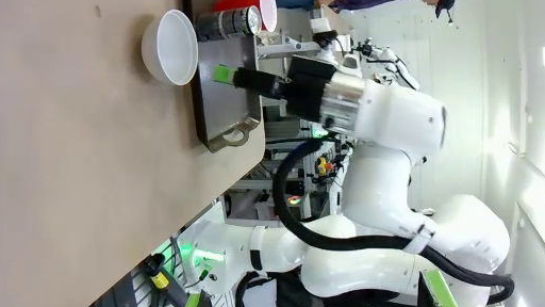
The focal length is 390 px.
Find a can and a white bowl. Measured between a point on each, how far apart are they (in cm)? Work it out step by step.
Can: at (237, 21), depth ≈ 62.6 cm
White bowl: at (169, 39), depth ≈ 57.8 cm
Offset in the image plane ≈ 11.1 cm
Depth offset = 62.6 − 57.8 = 4.8 cm
Straight-line distance = √(offset in the image plane² + depth offset²) = √(11.1² + 4.8²) = 12.1 cm
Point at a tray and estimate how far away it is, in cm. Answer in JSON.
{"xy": [226, 111], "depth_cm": 80.3}
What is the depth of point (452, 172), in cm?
441.0
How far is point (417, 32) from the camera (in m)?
4.099
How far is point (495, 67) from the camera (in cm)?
395.0
